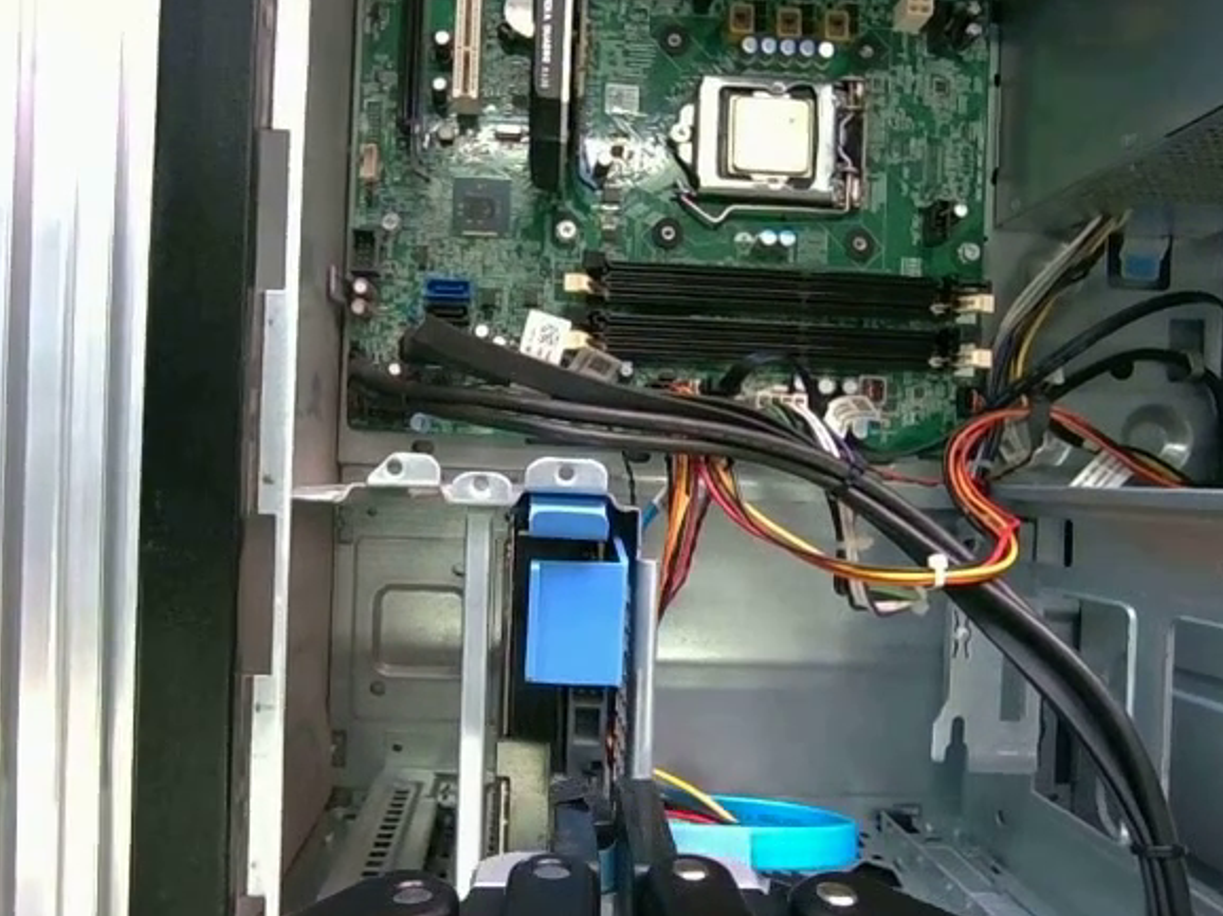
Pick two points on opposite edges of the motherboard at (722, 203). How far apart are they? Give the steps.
Real span: about 24.6 cm
Opposite edges: (353, 200), (985, 206)
Span in the image = sqrt((985 - 353)^2 + (206 - 200)^2) = 632 px
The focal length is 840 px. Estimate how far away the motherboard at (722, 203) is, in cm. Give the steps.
Depth = focal length * real span / span in the image = 840 * 24.6 / 632 = 32.7 cm
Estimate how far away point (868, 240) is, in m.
0.324
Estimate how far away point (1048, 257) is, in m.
0.333
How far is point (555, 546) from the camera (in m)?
0.181
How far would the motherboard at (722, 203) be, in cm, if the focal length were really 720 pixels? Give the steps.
Depth = focal length * real span / span in the image = 720 * 24.6 / 632 = 28.0 cm
